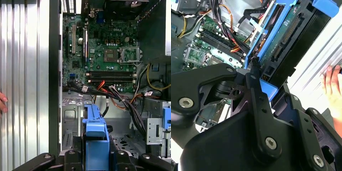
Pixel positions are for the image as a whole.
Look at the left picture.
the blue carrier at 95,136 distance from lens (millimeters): 133
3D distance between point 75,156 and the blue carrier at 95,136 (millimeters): 37
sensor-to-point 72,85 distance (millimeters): 406
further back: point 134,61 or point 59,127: point 134,61
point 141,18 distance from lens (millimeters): 432
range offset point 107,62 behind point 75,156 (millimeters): 353
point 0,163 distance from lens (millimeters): 453
